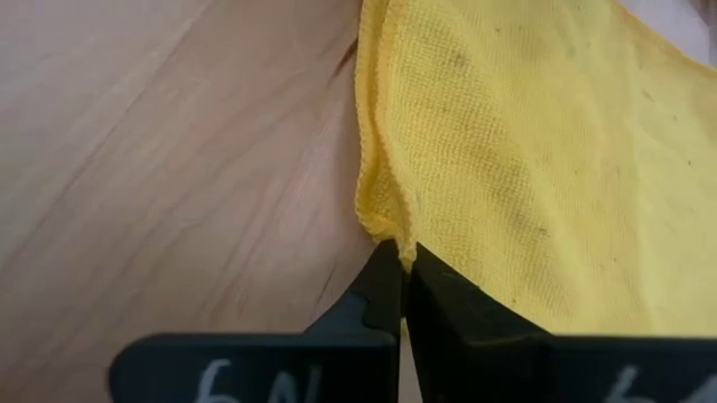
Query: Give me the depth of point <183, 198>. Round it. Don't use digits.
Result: four inches
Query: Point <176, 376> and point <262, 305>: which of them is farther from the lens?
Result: point <262, 305>
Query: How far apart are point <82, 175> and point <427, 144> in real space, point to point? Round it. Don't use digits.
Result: four inches
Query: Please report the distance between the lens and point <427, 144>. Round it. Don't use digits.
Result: five inches
